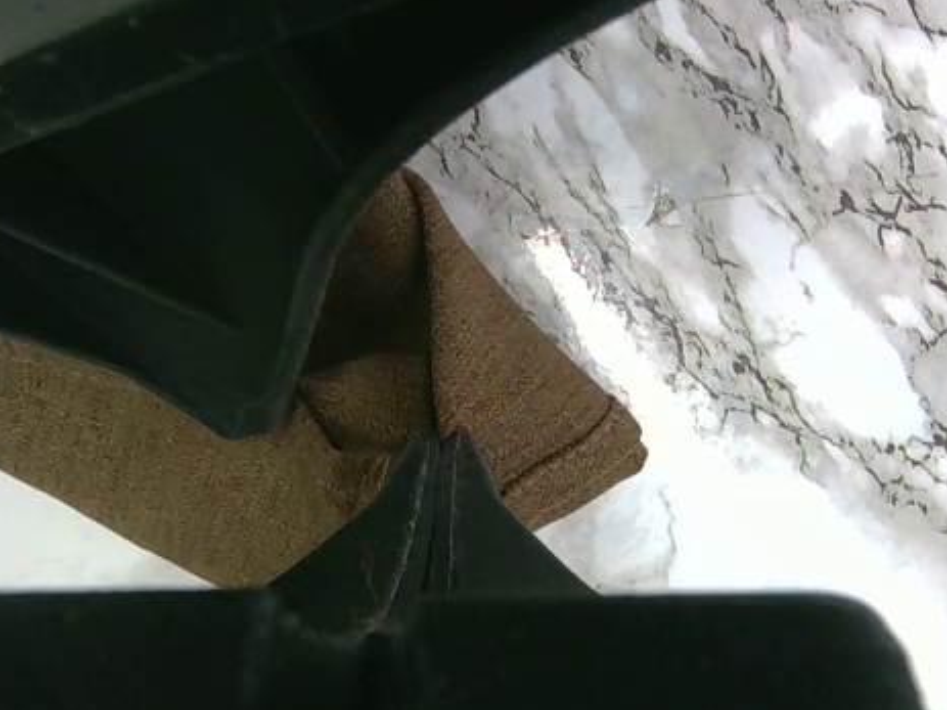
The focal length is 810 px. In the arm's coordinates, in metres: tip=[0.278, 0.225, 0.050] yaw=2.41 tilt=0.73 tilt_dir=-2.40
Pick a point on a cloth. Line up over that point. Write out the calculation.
Cloth: pixel (424, 348)
Spot straight below the gripper: (438, 410)
Error right in the image ≈ -0.003 m
Error up in the image ≈ 0.018 m
Image right, in the arm's axes = (cos(yaw), sin(yaw)) = (cos(2.41), sin(2.41)) = (-0.744, 0.668)
Image up, in the arm's axes = (-sin(yaw), cos(yaw)) = (-0.668, -0.744)
Move = error right × image right + error up × image up = -0.003 × (-0.744, 0.668) + 0.018 × (-0.668, -0.744) = (-0.010, -0.015) m
New position = tip + move = (0.278, 0.225) + (-0.010, -0.015) = (0.268, 0.210) m
Length of the move = √((-0.010)² + (-0.015)²) = 0.018 m
Lined up to begin with (within 0.02 m)? 0.018 < 0.02, so yes
